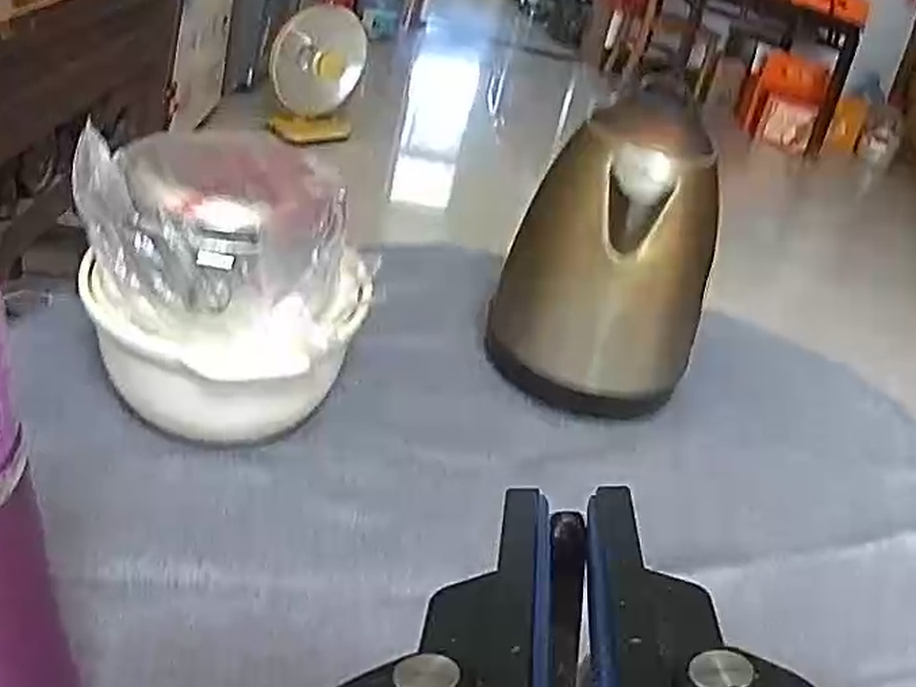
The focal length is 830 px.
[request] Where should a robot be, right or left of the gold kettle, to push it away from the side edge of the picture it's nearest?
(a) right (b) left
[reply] a
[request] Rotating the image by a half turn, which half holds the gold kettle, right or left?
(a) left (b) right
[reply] a
